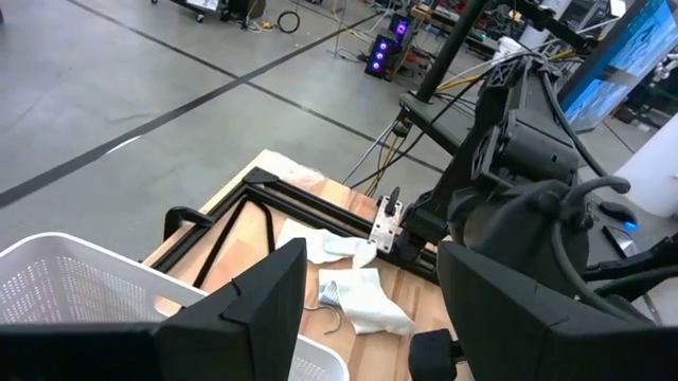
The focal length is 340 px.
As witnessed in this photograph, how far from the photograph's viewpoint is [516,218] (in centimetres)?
22.7

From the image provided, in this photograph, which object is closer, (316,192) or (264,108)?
(316,192)

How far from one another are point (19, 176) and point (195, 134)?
0.899m

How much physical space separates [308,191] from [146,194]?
1290 millimetres

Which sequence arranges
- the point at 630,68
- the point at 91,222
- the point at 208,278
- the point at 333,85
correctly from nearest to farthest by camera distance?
the point at 208,278 → the point at 630,68 → the point at 91,222 → the point at 333,85

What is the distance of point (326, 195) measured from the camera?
2.671ft

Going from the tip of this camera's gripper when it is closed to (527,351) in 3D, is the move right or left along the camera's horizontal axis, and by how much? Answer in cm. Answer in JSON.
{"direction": "right", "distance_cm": 2.4}

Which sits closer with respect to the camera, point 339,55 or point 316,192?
point 316,192

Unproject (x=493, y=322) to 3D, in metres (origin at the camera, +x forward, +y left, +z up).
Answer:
(0.074, -0.033, -0.028)

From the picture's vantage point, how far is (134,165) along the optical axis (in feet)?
6.065

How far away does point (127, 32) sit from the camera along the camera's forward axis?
3.066 meters

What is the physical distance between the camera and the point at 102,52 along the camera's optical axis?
2.666 m

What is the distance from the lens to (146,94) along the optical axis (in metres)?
2.408

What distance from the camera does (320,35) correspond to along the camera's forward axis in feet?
14.504

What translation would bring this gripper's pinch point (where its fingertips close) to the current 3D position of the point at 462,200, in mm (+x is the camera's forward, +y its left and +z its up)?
(180, -92, 13)

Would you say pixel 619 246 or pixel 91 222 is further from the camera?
pixel 91 222

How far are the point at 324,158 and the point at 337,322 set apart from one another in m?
1.952

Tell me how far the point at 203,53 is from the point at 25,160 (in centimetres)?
184.7

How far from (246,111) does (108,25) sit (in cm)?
168.1

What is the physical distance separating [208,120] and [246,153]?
0.443 m

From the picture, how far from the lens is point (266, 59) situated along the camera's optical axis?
3450 millimetres

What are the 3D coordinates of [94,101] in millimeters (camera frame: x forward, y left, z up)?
(2172, 1581, 594)

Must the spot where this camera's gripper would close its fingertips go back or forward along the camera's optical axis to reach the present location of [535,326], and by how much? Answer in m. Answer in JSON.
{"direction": "back", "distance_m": 0.049}

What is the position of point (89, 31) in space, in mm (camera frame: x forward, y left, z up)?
(2858, 2126, 1372)

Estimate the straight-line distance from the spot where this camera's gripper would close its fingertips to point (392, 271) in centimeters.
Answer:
62.2

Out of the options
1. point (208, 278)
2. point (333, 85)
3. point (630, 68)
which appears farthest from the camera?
point (333, 85)

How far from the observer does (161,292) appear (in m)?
0.367
